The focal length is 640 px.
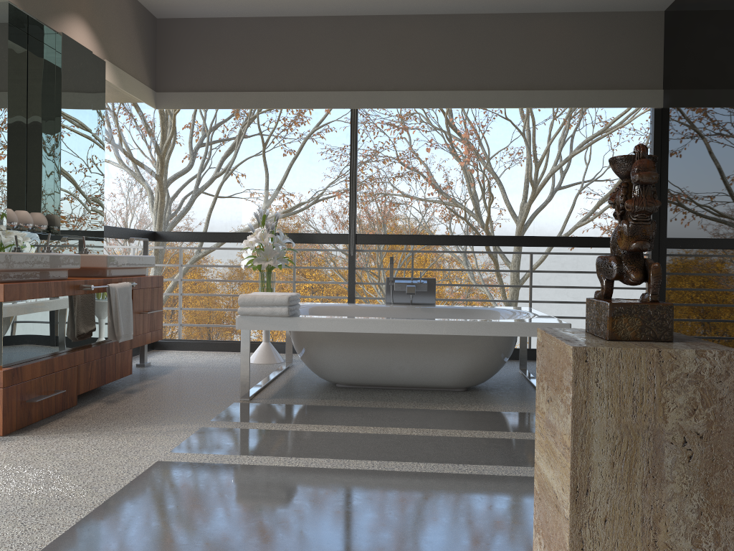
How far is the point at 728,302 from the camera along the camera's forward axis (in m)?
4.19

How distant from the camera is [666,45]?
5319 millimetres

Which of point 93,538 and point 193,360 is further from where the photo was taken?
point 193,360

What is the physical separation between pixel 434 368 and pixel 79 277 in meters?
2.35

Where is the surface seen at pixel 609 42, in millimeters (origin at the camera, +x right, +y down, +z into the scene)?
(2070, -1930, 5423)

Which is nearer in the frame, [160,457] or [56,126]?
[160,457]

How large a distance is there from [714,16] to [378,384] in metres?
3.48

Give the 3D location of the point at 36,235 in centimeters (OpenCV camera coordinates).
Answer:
(-206, -21, 396)

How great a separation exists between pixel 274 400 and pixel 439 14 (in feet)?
12.0

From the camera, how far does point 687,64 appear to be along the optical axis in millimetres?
4910

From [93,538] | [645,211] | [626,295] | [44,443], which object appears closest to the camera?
[645,211]

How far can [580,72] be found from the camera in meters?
5.44

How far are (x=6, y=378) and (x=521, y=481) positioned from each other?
236cm

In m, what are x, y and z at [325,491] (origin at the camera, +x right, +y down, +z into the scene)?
(-0.15, 0.81, 2.32)

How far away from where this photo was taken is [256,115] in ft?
62.6

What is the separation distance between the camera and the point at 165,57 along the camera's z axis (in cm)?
573

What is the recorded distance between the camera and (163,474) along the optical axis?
2468 mm

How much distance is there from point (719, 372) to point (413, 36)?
4.99 m

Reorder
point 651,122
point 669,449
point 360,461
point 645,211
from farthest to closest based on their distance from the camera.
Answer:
1. point 651,122
2. point 360,461
3. point 645,211
4. point 669,449

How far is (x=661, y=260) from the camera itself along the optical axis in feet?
17.6

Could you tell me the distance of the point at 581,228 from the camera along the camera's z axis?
23.9ft

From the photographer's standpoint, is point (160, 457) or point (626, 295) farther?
point (626, 295)

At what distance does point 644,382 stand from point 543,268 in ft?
20.7
